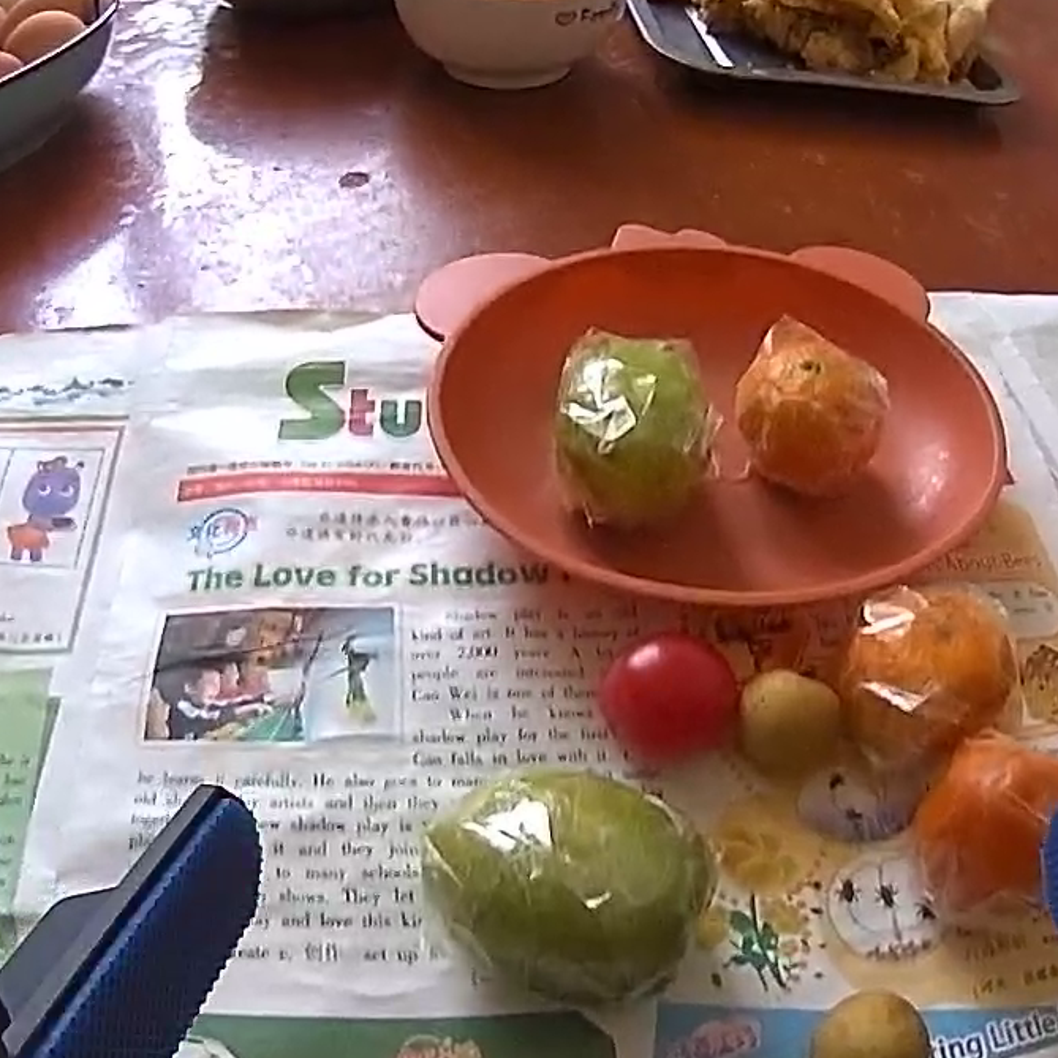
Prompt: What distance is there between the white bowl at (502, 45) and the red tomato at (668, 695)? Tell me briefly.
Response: ~0.304 m

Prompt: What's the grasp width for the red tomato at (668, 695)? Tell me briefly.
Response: Best guess: 0.029 m.

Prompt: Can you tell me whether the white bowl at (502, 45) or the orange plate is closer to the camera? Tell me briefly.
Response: The orange plate, it seems.

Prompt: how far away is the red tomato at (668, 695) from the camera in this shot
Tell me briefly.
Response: Estimated at 0.200 m.

